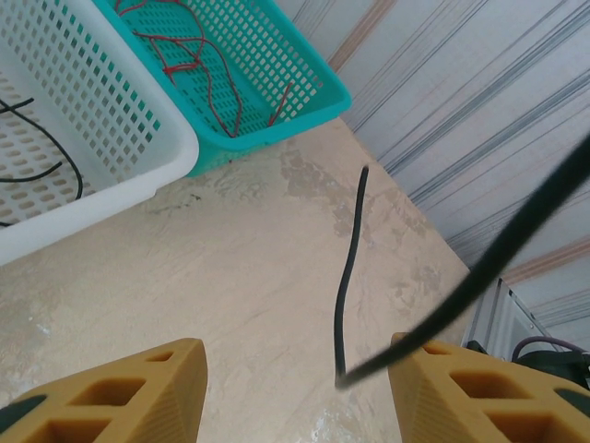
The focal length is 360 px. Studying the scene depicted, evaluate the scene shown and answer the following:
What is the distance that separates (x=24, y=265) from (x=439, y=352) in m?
0.30

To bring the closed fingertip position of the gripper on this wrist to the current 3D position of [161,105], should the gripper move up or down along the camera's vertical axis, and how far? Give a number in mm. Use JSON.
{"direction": "up", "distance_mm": 125}

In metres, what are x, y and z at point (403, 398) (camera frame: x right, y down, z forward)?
(0.026, 0.042, 0.084)

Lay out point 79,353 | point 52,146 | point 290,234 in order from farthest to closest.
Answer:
point 290,234 > point 52,146 > point 79,353

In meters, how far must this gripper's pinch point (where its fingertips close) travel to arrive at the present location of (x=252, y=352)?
0.26

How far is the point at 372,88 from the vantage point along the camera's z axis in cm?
66.9

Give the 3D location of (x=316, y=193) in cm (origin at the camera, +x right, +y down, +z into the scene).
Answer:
(3.6, -3.6, 50.5)

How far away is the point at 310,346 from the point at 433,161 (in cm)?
44.8

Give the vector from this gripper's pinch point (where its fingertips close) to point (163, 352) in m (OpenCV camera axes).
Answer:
(-0.030, -0.003, -0.011)

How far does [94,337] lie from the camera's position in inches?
10.62

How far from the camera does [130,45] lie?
29.2cm

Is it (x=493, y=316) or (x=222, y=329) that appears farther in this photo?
(x=493, y=316)

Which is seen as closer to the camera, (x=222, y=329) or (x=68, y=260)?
(x=68, y=260)

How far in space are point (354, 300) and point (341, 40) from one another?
0.48 meters

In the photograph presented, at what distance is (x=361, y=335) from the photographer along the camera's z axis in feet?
1.38

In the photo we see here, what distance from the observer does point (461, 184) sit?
0.65 metres

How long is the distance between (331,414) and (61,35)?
1.395ft

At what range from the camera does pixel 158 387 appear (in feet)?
0.22

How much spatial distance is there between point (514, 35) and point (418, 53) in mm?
140

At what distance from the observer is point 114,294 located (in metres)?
0.29

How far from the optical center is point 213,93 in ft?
1.59

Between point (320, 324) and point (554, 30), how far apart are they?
520 millimetres

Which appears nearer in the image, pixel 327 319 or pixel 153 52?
pixel 327 319

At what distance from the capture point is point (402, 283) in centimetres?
51.2

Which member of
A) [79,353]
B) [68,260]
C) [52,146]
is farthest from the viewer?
[52,146]

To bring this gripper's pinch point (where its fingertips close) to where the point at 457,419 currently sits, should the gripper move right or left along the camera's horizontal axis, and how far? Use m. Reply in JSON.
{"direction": "right", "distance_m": 0.026}

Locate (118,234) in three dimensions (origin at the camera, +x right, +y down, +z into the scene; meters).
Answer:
(-0.154, 0.014, 0.319)
